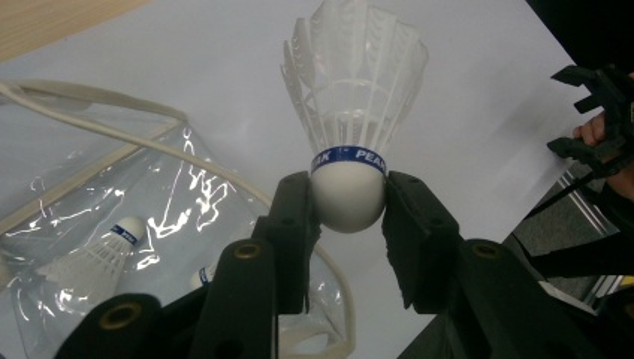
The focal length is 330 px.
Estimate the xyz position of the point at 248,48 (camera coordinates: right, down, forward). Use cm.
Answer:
(-8.3, -15.9, 39.3)

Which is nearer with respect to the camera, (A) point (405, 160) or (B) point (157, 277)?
(B) point (157, 277)

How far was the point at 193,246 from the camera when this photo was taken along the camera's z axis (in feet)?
1.103

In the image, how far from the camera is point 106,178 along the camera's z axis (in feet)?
1.074

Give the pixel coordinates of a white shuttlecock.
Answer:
[352, 112]

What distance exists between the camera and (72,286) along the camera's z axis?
0.868 feet

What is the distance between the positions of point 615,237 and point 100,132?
0.771m

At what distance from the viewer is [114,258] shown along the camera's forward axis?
0.289 m

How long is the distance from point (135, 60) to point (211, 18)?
102mm

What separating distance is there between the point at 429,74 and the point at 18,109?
48.0cm

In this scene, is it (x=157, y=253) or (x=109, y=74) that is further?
(x=109, y=74)

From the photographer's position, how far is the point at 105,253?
11.22 inches

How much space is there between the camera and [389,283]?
38.2 cm

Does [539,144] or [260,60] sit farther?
[539,144]

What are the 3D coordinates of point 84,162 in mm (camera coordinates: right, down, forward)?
(-235, -18, 325)

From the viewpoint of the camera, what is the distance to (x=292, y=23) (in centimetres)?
41.4

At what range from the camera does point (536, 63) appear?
509 millimetres

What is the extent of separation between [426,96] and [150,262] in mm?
394

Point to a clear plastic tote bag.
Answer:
(91, 210)
